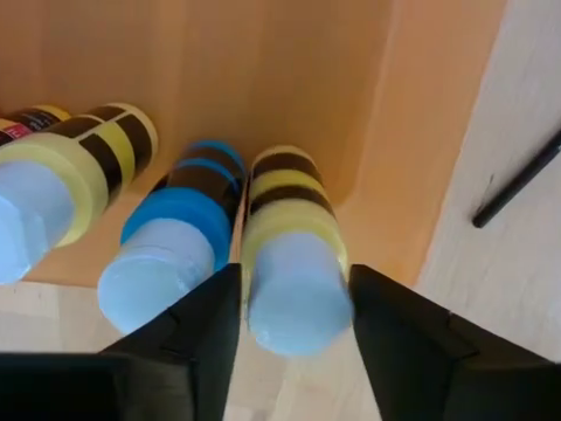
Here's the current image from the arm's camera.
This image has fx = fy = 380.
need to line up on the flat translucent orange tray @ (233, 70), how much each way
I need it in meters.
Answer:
left 0.022, then up 0.058
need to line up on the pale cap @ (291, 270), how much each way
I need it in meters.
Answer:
left 0.002, then up 0.011
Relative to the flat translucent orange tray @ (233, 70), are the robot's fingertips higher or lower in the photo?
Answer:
lower
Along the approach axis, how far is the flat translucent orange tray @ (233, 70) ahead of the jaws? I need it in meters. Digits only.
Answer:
0.080
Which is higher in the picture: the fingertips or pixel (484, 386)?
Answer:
the fingertips
